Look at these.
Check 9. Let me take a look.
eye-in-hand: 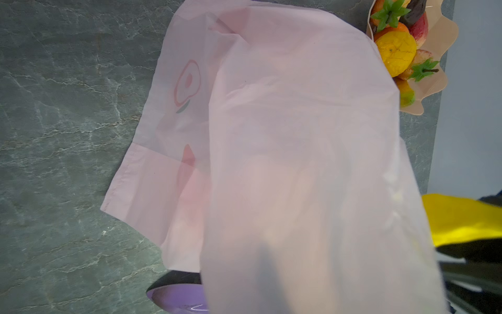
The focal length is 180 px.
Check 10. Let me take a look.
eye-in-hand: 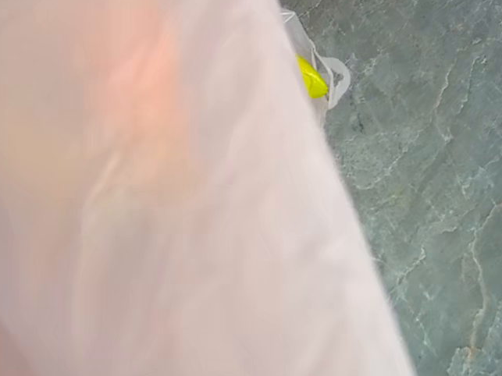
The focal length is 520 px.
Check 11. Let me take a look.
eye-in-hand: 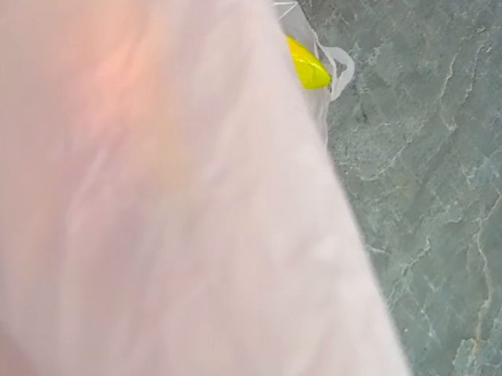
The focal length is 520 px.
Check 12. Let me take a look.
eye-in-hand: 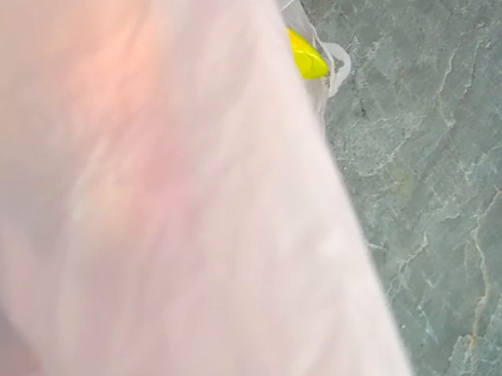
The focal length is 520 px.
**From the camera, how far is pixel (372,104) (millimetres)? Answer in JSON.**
{"value_mm": 368}

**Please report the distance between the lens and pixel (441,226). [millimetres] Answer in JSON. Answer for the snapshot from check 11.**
{"value_mm": 386}

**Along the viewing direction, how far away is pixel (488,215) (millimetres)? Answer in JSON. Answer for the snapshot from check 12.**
{"value_mm": 415}

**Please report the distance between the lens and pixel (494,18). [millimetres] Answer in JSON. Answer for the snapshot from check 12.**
{"value_mm": 470}

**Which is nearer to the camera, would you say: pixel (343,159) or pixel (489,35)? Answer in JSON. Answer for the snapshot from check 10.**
{"value": "pixel (343,159)"}

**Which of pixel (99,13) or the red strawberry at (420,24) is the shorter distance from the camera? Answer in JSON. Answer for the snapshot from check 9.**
{"value": "pixel (99,13)"}

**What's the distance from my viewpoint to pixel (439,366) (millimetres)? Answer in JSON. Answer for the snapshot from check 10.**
{"value_mm": 367}

